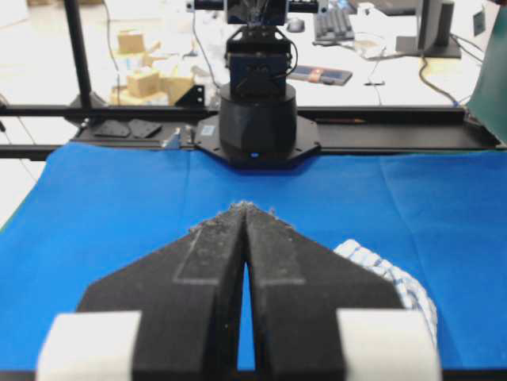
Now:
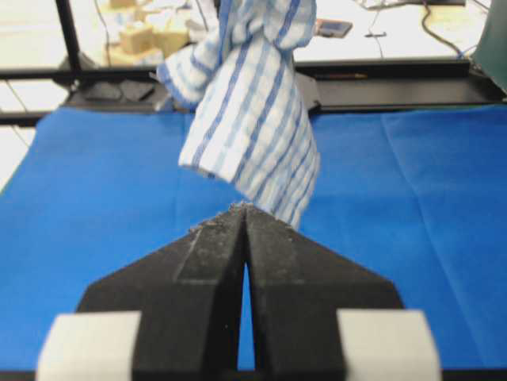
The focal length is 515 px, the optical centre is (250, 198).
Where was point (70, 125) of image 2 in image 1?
[79, 159]
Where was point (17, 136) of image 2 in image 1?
[25, 170]
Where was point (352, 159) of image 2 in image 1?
[351, 198]
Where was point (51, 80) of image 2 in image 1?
[62, 117]
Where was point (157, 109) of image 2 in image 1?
[163, 145]
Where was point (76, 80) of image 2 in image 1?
[86, 118]
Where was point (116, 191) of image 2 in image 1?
[121, 222]
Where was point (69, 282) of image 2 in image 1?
[72, 306]
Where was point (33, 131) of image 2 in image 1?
[43, 164]
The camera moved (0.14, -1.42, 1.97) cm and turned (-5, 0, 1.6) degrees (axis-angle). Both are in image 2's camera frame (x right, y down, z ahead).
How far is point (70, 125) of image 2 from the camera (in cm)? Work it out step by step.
In image 1: (79, 159)
Lens distortion: small
With the camera's turn undone = (79, 159) rotated by (5, 0, -1.6) degrees = (76, 118)
Parallax in y = 118 - 125 = -7 px, too small to triangulate
Estimated depth ≈ 74.9 cm
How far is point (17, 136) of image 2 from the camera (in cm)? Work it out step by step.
In image 1: (25, 170)
Lens distortion: small
With the camera's turn undone = (25, 170) rotated by (5, 0, -1.6) degrees = (22, 131)
Parallax in x = 22 - 17 = 5 px, too small to triangulate
Estimated depth ≈ 76.2 cm
